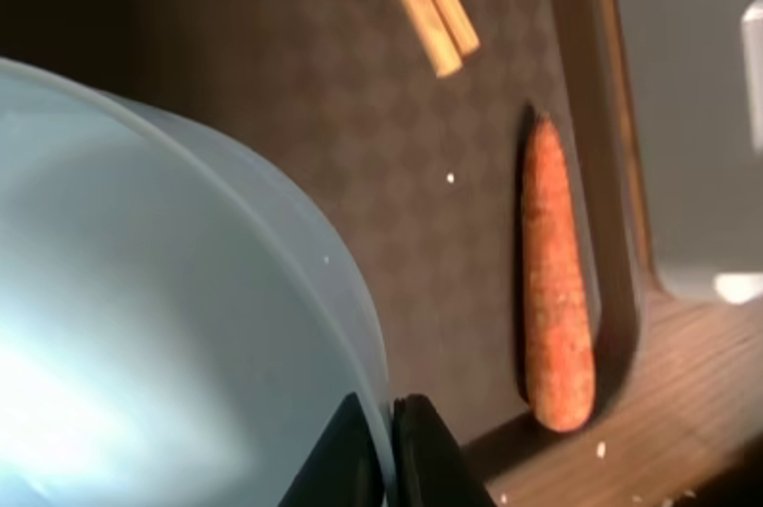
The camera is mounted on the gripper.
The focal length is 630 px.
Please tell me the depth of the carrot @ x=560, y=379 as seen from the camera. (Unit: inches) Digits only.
9.9
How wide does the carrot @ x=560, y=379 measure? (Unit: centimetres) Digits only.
2.1
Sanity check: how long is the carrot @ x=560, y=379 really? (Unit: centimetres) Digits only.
12.4
